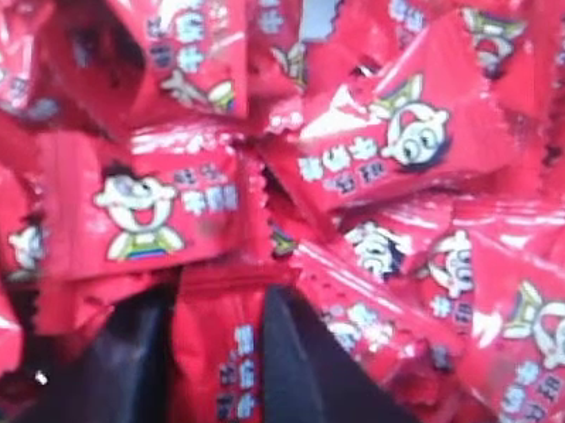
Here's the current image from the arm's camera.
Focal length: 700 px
From where the picture was taken, the spot at pixel [463, 103] is about 0.121 metres away.
From the lens, the spot at pixel [435, 302] is about 0.131 metres away.
The z-distance from the camera to the spot at pixel [373, 26] is 0.132 metres.
The distance from the camera to the spot at pixel [487, 123] is 0.123 metres.
The range from the camera to the spot at pixel [361, 180] is 0.122 metres.
The distance from the spot at pixel [463, 103] to the spot at pixel [361, 180] is 0.021 metres.
The vector from the spot at pixel [435, 302] to the spot at pixel [109, 118] has a length of 0.066 metres.
